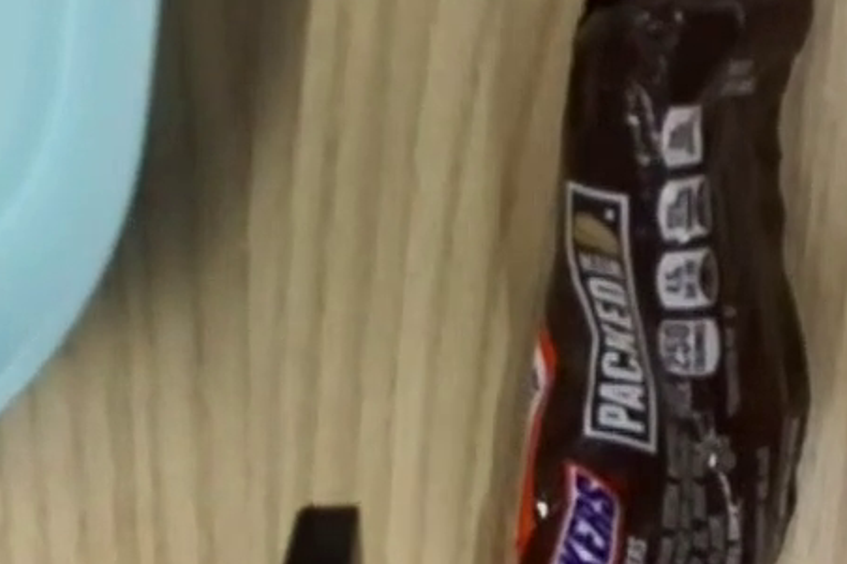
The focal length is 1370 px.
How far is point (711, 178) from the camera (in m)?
0.164
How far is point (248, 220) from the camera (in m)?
0.190
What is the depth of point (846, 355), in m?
0.200
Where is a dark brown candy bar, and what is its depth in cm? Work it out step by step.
Position in the image: (666, 370)
Endpoints: (537, 349), (807, 377)
Size in the image = sqrt((807 - 537)^2 + (377 - 349)^2) = 271 px
True size: about 3.5 cm
Distance = focal length * true size / size in the image = 1370 * 3.5 / 271 = 17.7 cm
